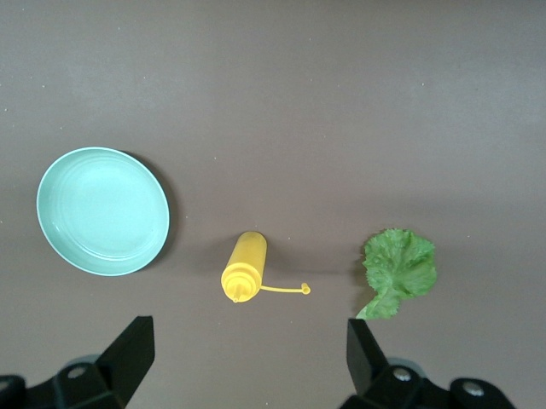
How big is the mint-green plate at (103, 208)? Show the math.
Real size ≈ 19.4 cm
Edges: (37, 211), (168, 211)
Size in pixels = 168 - 37 = 131 px
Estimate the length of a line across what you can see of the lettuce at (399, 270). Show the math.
Real size ≈ 13.6 cm
Edges: (394, 313), (404, 230)
Size in pixels = √((404 - 394)² + (313 - 230)²) = 84 px
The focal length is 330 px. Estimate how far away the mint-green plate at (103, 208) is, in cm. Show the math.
Distance = focal length × real size / size in pixels = 330 × 19.4 / 131 = 48.9 cm
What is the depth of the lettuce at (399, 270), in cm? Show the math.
Distance = focal length × real size / size in pixels = 330 × 13.6 / 84 = 53.4 cm
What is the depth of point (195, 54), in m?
0.461
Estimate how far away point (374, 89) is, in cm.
46.8
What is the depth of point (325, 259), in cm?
52.6
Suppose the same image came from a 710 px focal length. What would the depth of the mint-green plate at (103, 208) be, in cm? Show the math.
Distance = focal length × real size / size in pixels = 710 × 19.4 / 131 = 105.1 cm
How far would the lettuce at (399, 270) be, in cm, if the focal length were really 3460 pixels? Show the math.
Distance = focal length × real size / size in pixels = 3460 × 13.6 / 84 = 560.2 cm
